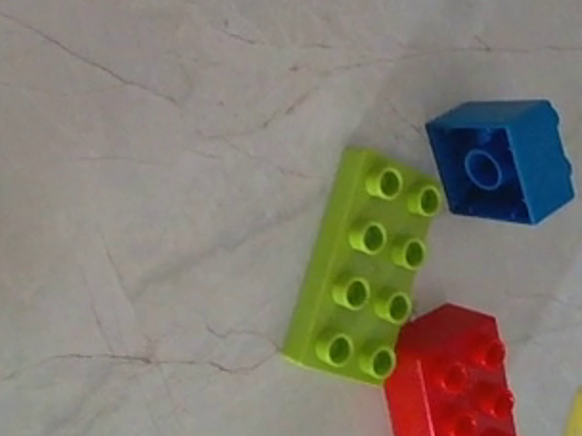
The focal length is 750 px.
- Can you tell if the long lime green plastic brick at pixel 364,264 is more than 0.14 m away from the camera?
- yes
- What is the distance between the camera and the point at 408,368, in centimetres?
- 23.0 cm
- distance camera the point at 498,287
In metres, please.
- 0.267 m
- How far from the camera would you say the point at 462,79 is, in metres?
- 0.248 m
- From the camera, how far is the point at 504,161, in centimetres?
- 22.8 cm
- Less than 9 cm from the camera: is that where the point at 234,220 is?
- no
